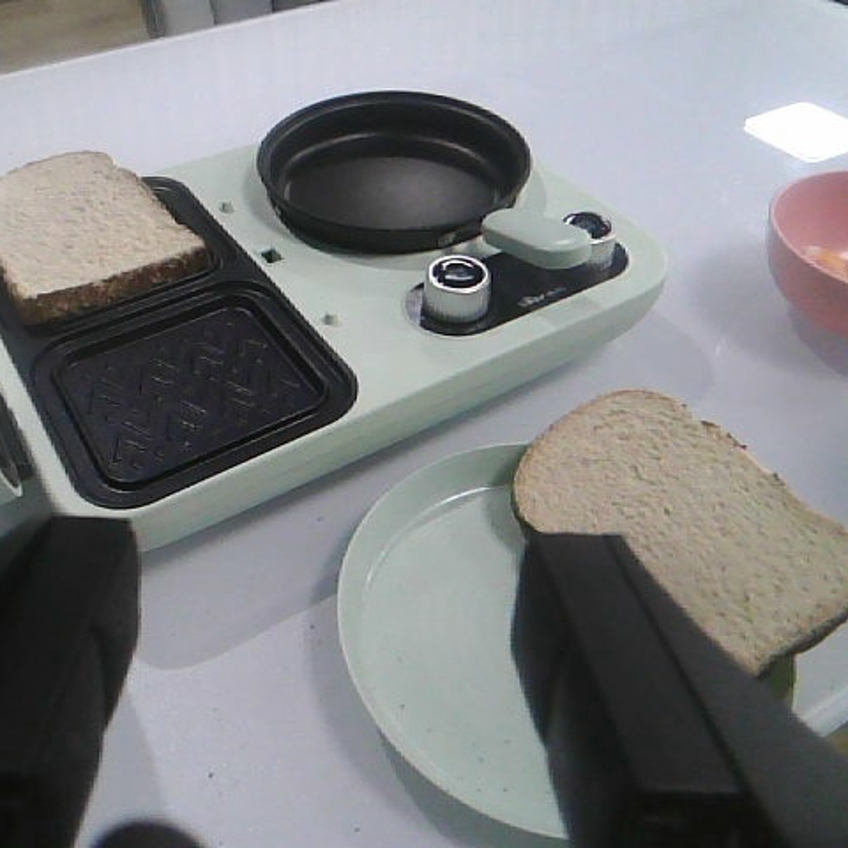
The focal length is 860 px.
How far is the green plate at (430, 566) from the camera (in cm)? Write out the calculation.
Actual size ≈ 15.0 cm
Edge pixels: (422, 468), (459, 798)
Size in the image = √((459 - 422)² + (798 - 468)²) = 332 px
Distance from the camera = focal length · actual size / size in the image = 860 · 15.0 / 332 = 38.9 cm
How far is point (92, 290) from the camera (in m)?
0.457
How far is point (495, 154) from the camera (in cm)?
55.6
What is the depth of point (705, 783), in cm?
7.1
